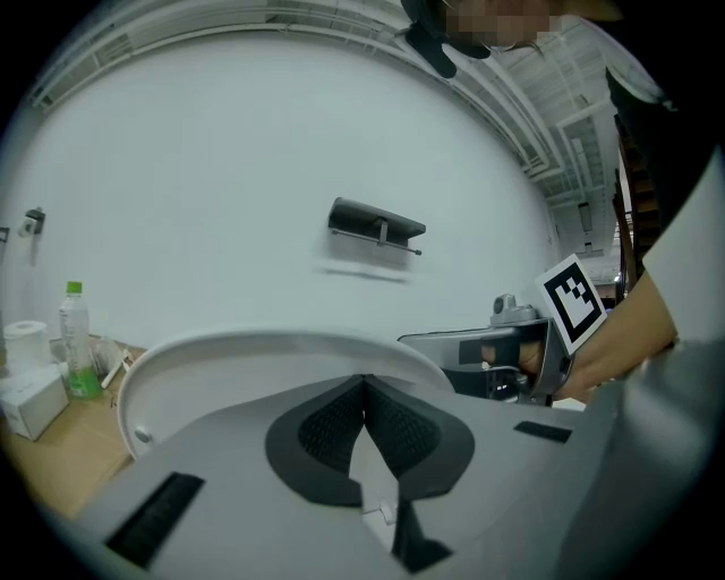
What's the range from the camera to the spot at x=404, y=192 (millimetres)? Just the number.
578
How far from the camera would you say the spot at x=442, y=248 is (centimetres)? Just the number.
63.2
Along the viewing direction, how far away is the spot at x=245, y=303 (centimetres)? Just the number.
38.9
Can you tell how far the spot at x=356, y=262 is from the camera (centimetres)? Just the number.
50.1
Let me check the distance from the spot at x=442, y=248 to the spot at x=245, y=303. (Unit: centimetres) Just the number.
69.4
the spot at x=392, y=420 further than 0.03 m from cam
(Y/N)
Y
